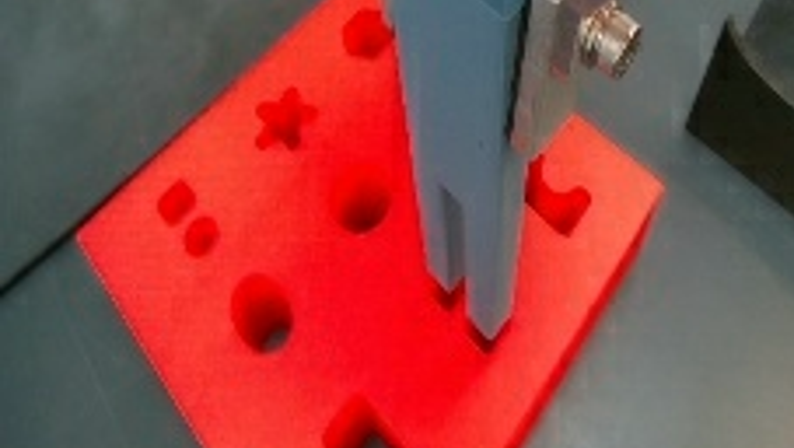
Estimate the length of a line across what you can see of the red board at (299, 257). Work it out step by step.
Real size ≈ 23.0 cm
Edge pixels: (163, 154), (526, 428)
Size in pixels = √((526 − 163)² + (428 − 154)²) = 455 px
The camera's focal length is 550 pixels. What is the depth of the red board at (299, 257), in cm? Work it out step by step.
Distance = focal length × real size ÷ size in pixels = 550 × 23.0 ÷ 455 = 27.8 cm
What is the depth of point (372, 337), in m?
0.26
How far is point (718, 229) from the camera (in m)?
0.34
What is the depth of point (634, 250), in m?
0.31
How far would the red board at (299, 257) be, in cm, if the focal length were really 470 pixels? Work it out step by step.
Distance = focal length × real size ÷ size in pixels = 470 × 23.0 ÷ 455 = 23.8 cm
